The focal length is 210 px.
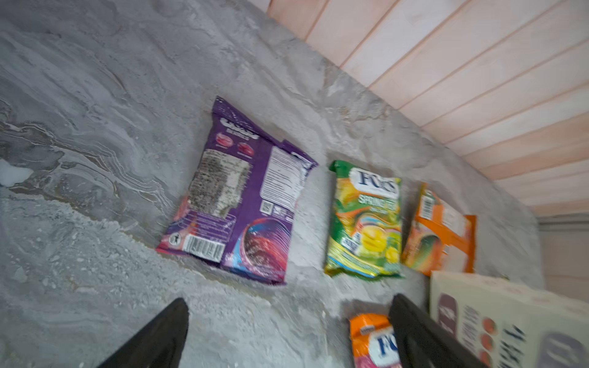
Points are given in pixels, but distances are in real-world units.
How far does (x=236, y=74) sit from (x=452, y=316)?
0.42m

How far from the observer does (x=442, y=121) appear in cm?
39.2

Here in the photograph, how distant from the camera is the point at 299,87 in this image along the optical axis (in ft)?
0.98

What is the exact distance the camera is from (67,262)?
17.0 cm

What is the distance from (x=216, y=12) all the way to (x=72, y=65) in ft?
0.55

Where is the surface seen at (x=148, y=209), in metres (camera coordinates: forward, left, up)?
(0.200, 0.137, -0.019)

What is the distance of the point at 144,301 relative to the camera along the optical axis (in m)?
0.19

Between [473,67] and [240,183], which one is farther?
[473,67]

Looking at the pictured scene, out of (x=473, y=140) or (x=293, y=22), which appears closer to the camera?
(x=293, y=22)

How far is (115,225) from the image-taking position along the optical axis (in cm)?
18.7

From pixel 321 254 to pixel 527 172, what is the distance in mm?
527

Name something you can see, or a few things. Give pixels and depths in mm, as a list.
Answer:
- purple pouch [241,197]: 207 mm

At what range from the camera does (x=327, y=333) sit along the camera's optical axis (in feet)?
0.83

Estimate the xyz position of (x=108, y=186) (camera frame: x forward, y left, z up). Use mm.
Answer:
(190, 166, 2)

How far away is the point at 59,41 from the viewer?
19.3cm

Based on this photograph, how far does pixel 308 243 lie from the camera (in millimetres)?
265

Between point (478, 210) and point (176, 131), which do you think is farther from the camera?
point (478, 210)

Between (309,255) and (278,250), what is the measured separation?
0.06m
